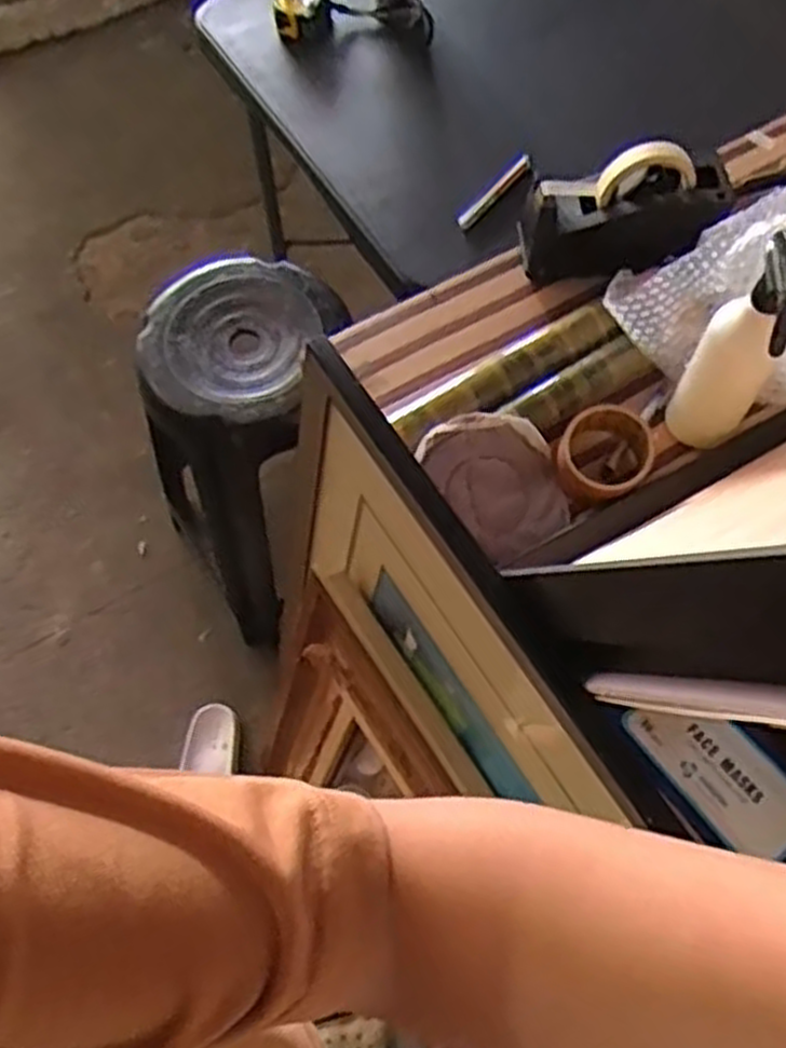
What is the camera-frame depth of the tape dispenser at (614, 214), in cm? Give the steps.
Edge pixels: (520, 250), (727, 175)
Physical size across the line of sight ≈ 22.7 cm
Apparent size = √((727 - 520)² + (250 - 175)²) = 220 px
Focal length ≈ 870 px
Distance = focal length · physical size / apparent size = 870 · 22.7 / 220 = 89.8 cm
